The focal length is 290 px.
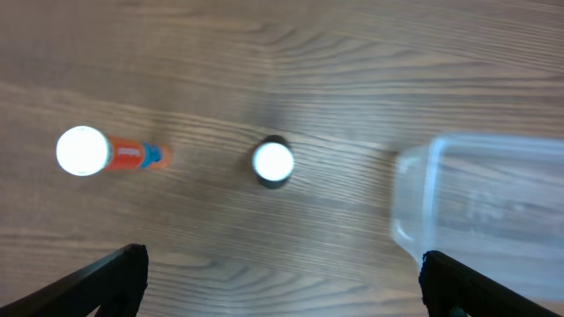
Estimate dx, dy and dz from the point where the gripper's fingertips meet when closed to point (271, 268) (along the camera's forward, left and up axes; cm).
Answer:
(23.3, 1.2, -9.1)

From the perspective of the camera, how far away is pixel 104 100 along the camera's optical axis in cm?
33.0

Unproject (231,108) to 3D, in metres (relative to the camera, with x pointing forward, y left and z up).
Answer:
(0.332, 0.060, 0.059)

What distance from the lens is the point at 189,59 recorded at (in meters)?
0.332

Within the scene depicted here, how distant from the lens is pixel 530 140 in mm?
336

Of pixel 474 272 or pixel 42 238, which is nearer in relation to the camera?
pixel 474 272

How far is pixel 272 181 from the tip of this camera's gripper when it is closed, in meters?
0.129

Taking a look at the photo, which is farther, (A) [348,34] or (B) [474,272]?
(A) [348,34]

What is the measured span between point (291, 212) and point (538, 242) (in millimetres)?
293

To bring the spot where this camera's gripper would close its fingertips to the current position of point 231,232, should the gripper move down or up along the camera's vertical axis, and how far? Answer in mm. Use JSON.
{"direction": "down", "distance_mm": 51}

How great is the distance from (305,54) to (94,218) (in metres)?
0.310

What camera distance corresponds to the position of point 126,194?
32.8 centimetres

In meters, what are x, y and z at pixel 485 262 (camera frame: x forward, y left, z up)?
(0.332, -0.236, -0.121)

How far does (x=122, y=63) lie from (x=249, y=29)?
0.153 metres

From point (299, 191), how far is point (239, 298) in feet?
0.463

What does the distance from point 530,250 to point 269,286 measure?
30.9cm

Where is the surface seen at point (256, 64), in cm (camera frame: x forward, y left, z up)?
(33.3, 3.2, 11.0)

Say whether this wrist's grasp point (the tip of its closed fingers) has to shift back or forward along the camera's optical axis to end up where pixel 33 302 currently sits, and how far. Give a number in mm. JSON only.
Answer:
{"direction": "back", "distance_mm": 37}

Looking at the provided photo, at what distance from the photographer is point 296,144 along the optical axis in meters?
0.332

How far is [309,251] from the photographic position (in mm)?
329

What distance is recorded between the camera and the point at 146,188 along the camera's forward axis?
0.328 meters

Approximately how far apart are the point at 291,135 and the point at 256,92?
0.064 metres

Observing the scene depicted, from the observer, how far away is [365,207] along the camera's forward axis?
1.087ft

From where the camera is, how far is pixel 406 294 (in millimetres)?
329

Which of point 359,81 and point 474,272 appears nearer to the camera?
point 474,272
